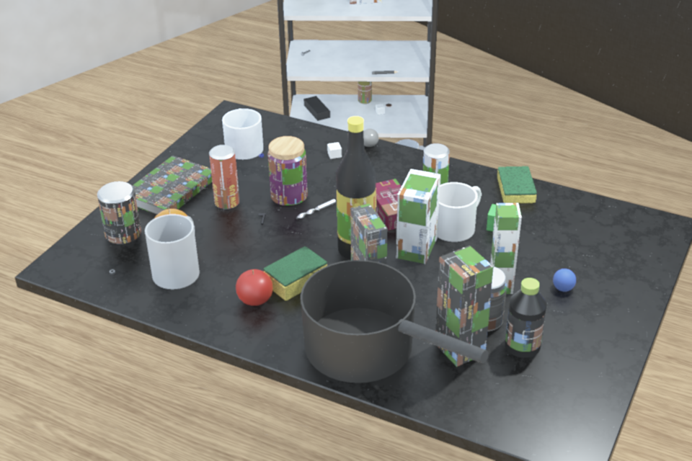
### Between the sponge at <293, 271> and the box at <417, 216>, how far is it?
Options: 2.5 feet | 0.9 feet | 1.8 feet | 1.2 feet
0.9 feet

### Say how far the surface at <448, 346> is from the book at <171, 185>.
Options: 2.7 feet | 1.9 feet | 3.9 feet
2.7 feet

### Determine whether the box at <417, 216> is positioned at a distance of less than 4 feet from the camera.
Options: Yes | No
No

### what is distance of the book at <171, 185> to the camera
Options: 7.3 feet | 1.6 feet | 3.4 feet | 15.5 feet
7.3 feet

